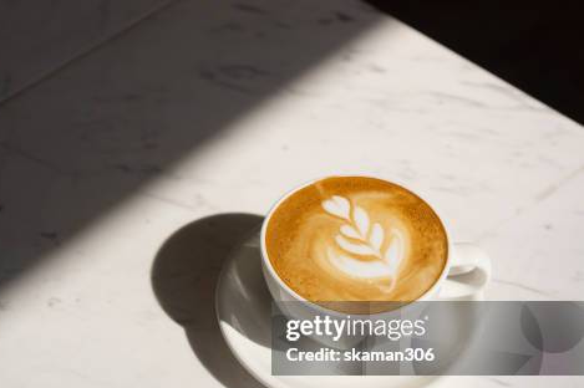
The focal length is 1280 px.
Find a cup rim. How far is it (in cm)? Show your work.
Pixel: (381, 179)
Edges: (259, 239), (451, 246)
Apparent size = √((451 − 259)² + (246 − 239)²) = 192 px
Real size ≈ 9.8 cm
Depth = focal length × real size ÷ apparent size = 1280 × 9.8 ÷ 192 = 65.3 cm
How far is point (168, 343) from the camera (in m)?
0.705
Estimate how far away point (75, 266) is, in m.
0.741
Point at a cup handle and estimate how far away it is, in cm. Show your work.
Pixel: (466, 274)
Edges: (456, 299), (477, 246)
Apparent size = √((477 − 456)² + (299 − 246)²) = 57 px
Real size ≈ 3.1 cm
Depth = focal length × real size ÷ apparent size = 1280 × 3.1 ÷ 57 = 69.6 cm
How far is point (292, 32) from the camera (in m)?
0.875
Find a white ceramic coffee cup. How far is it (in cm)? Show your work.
Pixel: (447, 285)
Edges: (265, 275), (489, 272)
Apparent size = √((489 − 265)² + (275 − 272)²) = 224 px
Real size ≈ 11.9 cm
Depth = focal length × real size ÷ apparent size = 1280 × 11.9 ÷ 224 = 68.0 cm
